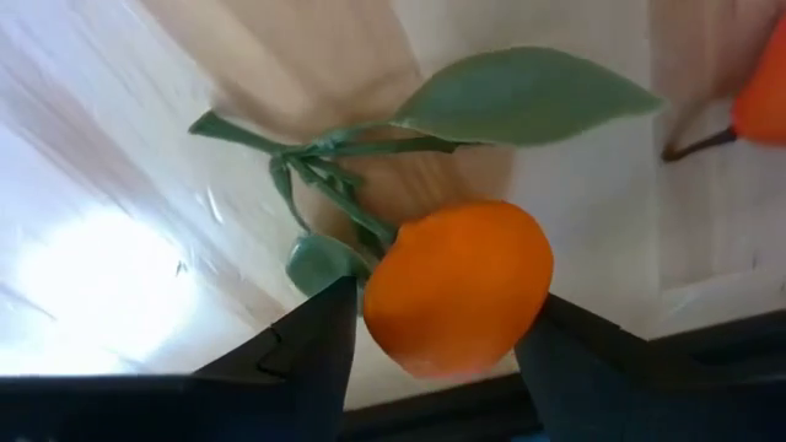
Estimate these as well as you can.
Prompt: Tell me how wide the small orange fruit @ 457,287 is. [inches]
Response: ~1.3 in

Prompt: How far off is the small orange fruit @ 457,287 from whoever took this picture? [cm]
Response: ~8.0 cm

